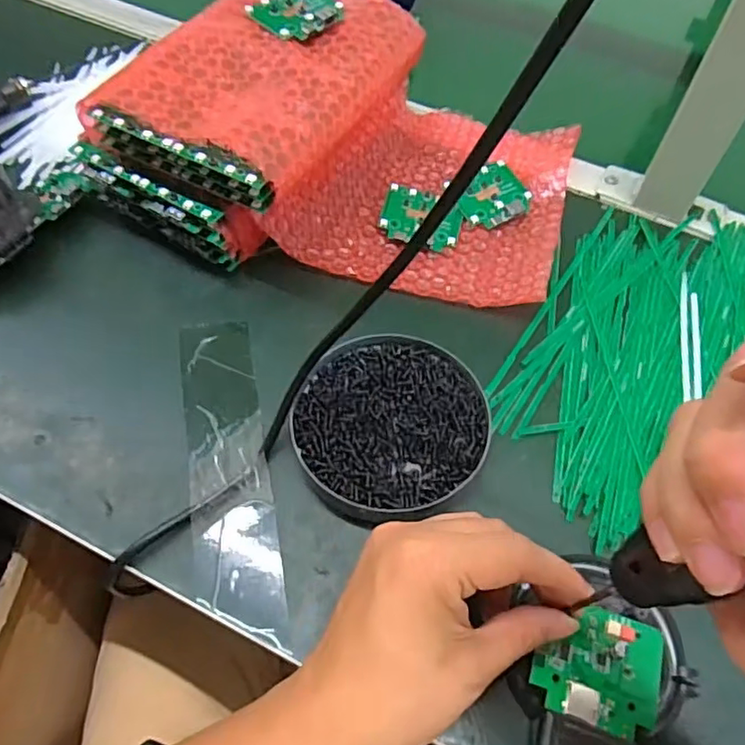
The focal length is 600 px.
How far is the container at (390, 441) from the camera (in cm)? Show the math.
Edge pixels: (289, 428), (492, 428)
Actual span ≈ 12.0 cm
Span in pixels = 492 - 289 = 203 px
Depth = focal length · actual span / span in pixels = 600 · 12.0 / 203 = 35.5 cm
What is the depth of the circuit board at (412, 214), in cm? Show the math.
Edge pixels: (380, 209), (461, 230)
Actual span ≈ 6.2 cm
Span in pixels = √((461 - 380)² + (230 - 209)²) = 84 px
Depth = focal length · actual span / span in pixels = 600 · 6.2 / 84 = 44.3 cm
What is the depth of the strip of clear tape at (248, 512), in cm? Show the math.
Edge pixels: (210, 325), (246, 632)
Actual span ≈ 17.8 cm
Span in pixels = √((246 - 210)² + (632 - 325)²) = 309 px
Depth = focal length · actual span / span in pixels = 600 · 17.8 / 309 = 34.6 cm
